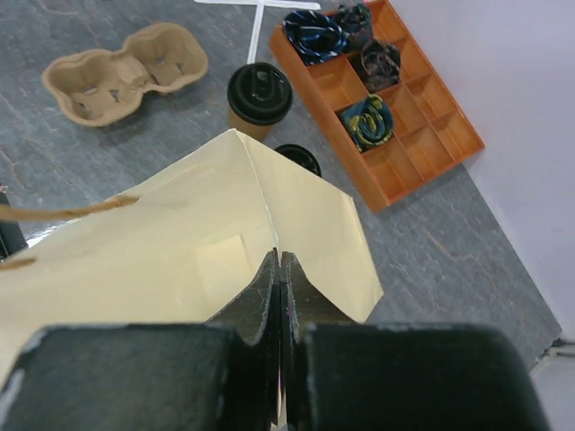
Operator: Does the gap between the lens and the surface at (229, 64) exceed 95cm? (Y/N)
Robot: N.
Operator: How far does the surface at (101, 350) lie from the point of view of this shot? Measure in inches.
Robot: Roughly 1.3in.
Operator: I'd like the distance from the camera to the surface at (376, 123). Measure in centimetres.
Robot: Roughly 56.9cm.
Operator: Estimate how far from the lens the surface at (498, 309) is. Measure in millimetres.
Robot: Roughly 606mm.
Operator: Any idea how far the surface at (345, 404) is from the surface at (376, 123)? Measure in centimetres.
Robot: Roughly 58.2cm.
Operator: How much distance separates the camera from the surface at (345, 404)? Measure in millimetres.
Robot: Roughly 30mm.
